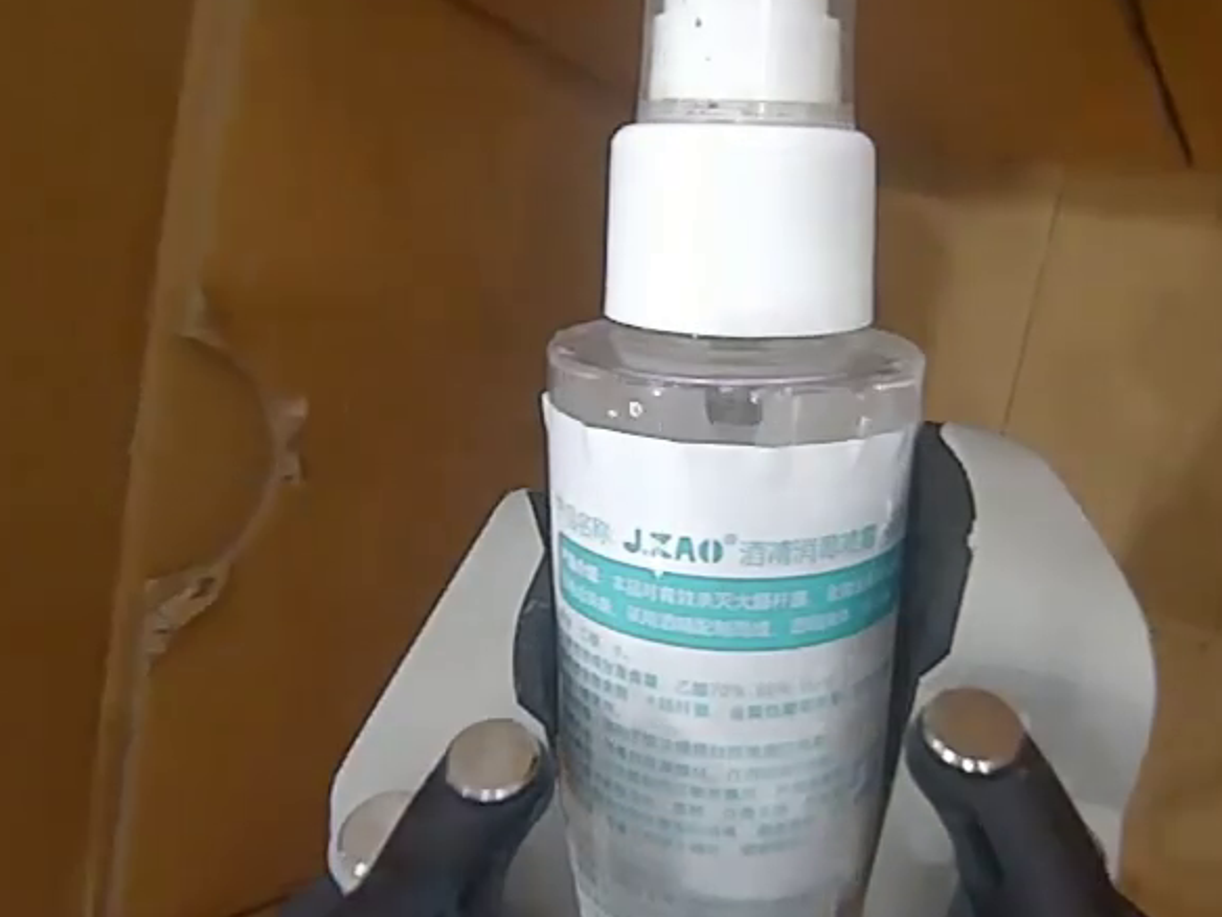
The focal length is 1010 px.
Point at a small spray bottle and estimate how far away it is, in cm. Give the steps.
Position in the image: (739, 419)
Endpoints: (550, 446), (907, 472)
Apparent size = √((907 - 550)² + (472 - 446)²) = 358 px
Real size ≈ 3.5 cm
Distance = focal length · real size / apparent size = 1010 · 3.5 / 358 = 9.9 cm
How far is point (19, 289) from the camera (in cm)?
15.7
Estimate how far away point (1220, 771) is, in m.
0.24
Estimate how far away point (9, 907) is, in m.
0.18
